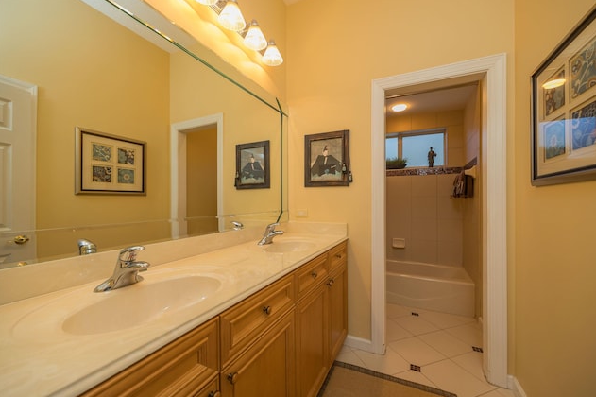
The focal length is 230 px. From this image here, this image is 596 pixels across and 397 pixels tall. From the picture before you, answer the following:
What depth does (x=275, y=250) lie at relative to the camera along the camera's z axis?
158 centimetres

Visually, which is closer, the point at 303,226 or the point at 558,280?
the point at 558,280

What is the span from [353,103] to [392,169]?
1.90 m

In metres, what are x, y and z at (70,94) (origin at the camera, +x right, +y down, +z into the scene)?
(-0.78, -0.35, 0.78)

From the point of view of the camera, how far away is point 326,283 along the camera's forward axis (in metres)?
1.38

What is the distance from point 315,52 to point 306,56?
8 cm

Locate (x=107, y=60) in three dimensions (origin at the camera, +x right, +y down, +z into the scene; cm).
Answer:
(-74, -54, 88)

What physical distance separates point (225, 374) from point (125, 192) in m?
0.80

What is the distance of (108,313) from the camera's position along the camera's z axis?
69 cm

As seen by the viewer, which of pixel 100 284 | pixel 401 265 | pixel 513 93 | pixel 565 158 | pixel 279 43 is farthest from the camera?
pixel 401 265

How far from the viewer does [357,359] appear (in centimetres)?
165

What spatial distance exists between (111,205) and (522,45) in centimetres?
227

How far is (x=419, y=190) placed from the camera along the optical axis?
3.19m

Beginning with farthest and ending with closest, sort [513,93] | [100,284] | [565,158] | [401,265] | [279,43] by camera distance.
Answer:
[401,265] → [279,43] → [513,93] → [565,158] → [100,284]

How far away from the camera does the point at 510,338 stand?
1414mm

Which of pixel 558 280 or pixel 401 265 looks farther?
pixel 401 265

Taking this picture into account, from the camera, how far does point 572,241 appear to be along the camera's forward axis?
3.05 feet

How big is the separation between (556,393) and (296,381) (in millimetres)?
1162

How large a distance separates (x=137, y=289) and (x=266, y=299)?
44 centimetres

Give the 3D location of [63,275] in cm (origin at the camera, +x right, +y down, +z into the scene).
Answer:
(-76, 25, 74)

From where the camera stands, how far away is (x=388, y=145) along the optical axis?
3627 mm

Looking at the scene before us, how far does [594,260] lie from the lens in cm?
82

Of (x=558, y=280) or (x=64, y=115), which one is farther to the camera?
(x=558, y=280)
